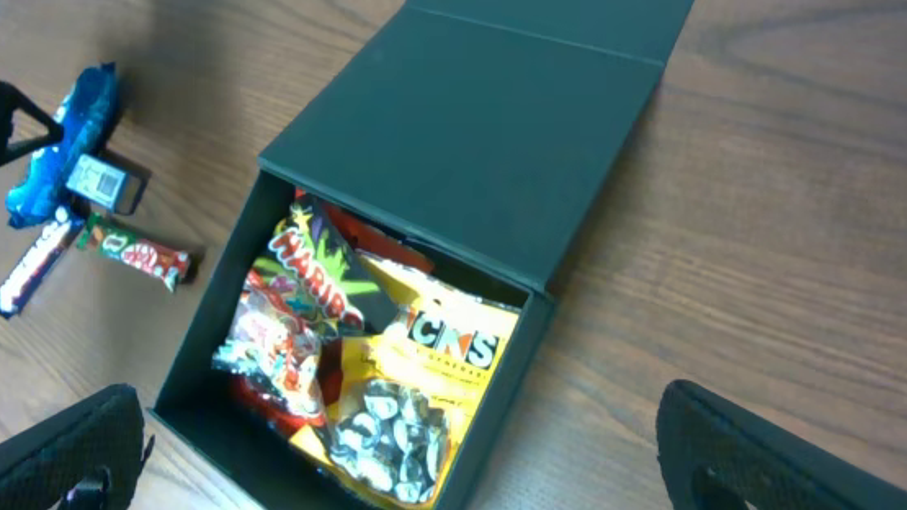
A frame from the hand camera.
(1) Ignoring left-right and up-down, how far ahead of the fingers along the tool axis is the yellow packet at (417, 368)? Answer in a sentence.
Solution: Measured along the approach axis, the fingertips are short of the yellow packet at (417, 368) by 18.2 cm.
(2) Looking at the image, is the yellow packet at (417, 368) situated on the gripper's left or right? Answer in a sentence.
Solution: For alignment with the yellow packet at (417, 368), the direction of travel is right.
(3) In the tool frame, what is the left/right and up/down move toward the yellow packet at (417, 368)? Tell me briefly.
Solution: You'd move 1.4 cm right and 13.6 cm down.
